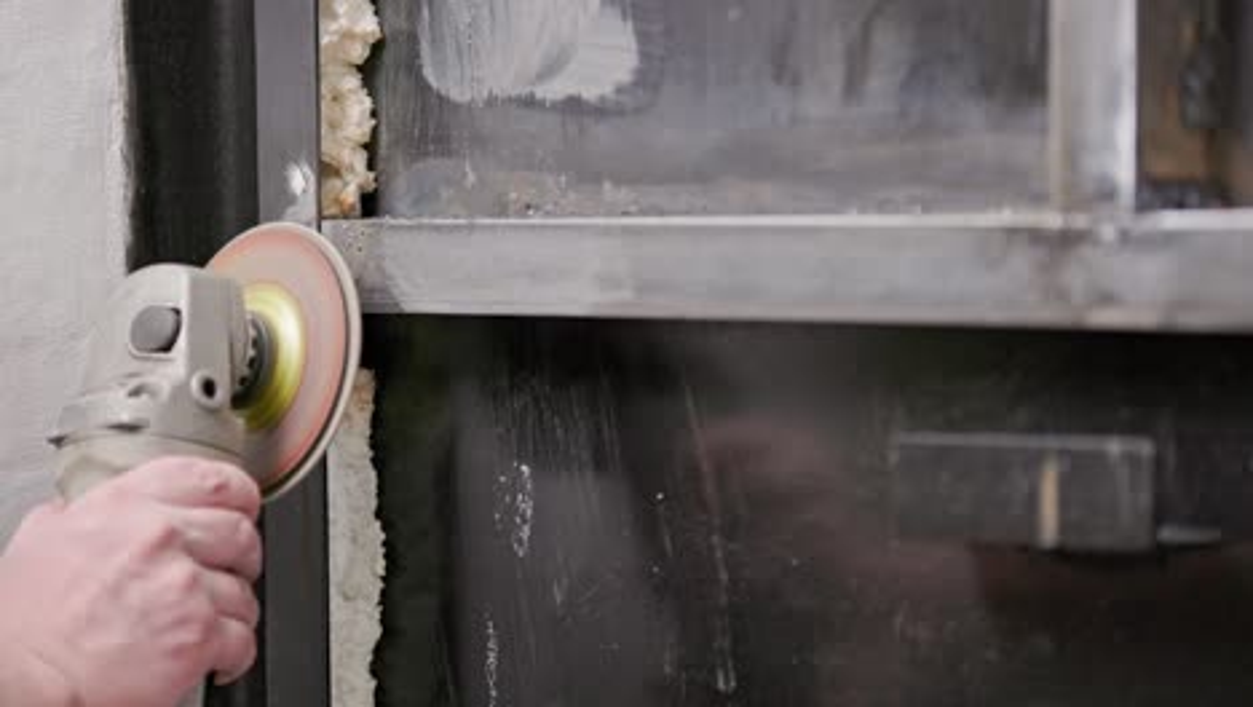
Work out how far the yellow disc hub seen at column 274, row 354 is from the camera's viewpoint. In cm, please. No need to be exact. ~90 cm
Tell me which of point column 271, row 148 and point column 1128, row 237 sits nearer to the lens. point column 1128, row 237
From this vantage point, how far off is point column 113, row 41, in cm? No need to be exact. ~96 cm
